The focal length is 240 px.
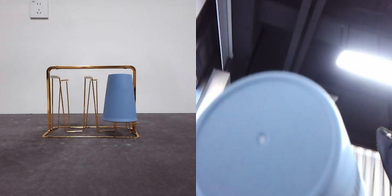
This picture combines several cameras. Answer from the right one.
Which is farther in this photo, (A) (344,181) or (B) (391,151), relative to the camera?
(B) (391,151)

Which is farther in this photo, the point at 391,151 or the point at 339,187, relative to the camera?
the point at 391,151

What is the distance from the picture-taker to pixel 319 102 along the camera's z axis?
0.08 meters

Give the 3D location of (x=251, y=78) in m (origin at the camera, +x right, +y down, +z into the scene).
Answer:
(-0.016, -0.007, 0.089)

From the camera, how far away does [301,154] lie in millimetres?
73

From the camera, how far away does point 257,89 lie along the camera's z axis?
0.285 feet

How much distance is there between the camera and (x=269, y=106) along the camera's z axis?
8.3 cm

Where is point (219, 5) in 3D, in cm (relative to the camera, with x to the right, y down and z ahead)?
(-77.7, -97.5, 252.4)

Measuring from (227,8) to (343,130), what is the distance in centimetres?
287.6

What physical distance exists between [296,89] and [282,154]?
0.074 feet

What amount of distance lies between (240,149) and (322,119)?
1.09 inches

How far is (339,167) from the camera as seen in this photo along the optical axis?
71mm

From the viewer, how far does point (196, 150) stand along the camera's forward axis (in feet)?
0.27

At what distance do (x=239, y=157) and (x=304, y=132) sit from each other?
0.02 metres

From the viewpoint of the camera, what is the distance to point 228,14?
9.002ft

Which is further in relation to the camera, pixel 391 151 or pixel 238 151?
pixel 391 151

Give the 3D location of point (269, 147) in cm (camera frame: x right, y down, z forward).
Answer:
(-0.8, 1.5, 7.7)

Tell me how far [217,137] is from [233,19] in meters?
3.00

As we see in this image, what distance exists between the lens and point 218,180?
7.5 cm

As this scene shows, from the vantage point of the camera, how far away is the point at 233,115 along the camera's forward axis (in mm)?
85
